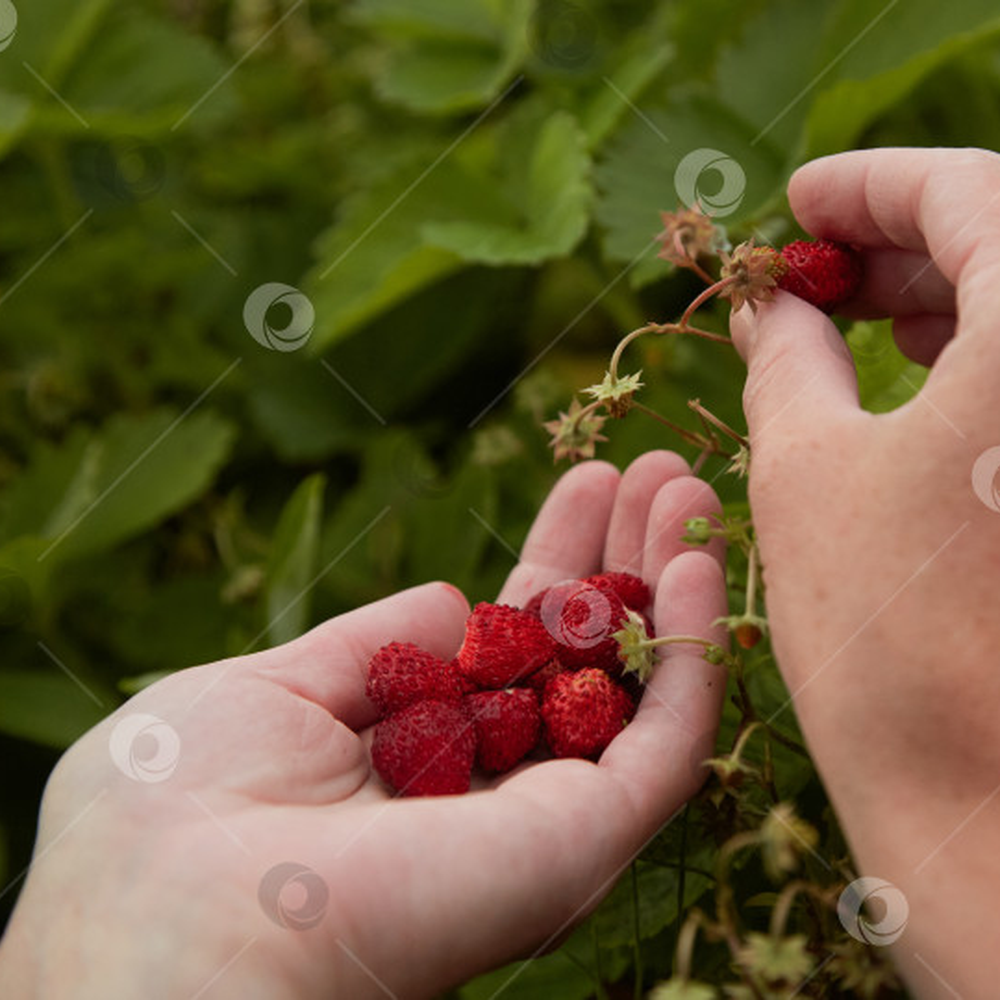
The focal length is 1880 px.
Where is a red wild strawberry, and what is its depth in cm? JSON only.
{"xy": [425, 749], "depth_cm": 26.0}
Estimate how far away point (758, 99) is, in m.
0.357
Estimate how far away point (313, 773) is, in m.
0.261
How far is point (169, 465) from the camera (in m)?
0.385
